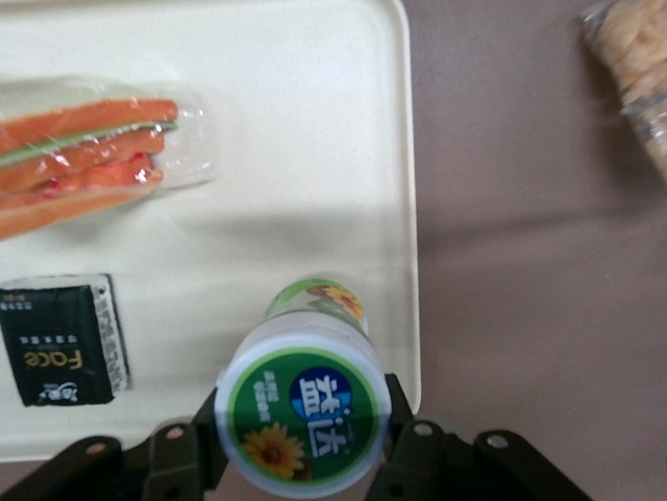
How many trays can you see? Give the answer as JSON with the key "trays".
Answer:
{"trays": 1}
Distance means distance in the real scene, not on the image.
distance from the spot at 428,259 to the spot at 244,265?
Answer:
10.9 cm.
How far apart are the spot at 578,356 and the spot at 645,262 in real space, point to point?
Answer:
6.8 cm.
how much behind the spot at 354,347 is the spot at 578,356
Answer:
12.8 cm.
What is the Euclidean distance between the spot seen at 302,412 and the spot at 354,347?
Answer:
2.5 cm.
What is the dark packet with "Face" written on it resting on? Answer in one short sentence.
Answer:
The dark packet is resting on the cream-coloured tray.
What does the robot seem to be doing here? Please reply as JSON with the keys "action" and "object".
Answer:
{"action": "gripping", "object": "white-lidded container with a green label"}
